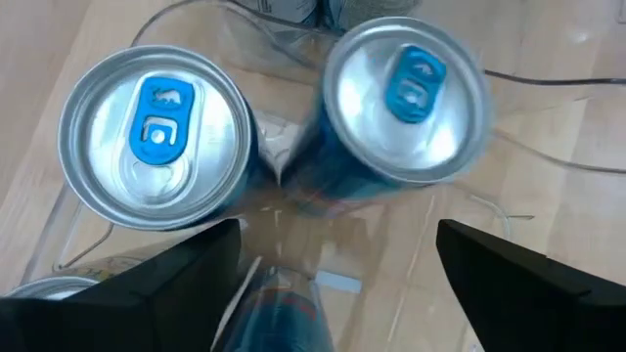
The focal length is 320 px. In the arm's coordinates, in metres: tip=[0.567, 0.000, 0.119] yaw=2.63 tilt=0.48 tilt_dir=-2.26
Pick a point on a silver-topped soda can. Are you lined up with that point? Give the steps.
Silver-topped soda can: at (394, 135)
Going straight down, the gripper lands at: (316, 225)
Offset right in the image ≈ 0.007 m
Offset up in the image ≈ 0.026 m
Image right, in the arm's axes = (cos(yaw), sin(yaw)) = (cos(2.63), sin(2.63)) = (-0.872, 0.490)
Image up, in the arm's axes = (-sin(yaw), cos(yaw)) = (-0.490, -0.872)
Move = offset right × image right + offset up × image up = 0.007 × (-0.872, 0.490) + 0.026 × (-0.490, -0.872) = (-0.019, -0.019) m
Target = tip + move = (0.567, 0.000) + (-0.019, -0.019) = (0.548, -0.019) m
Distance to move = √((-0.019)² + (-0.019)²) = 0.027 m
Lined up (within 0.02 m)? 0.027 ≥ 0.02, so no
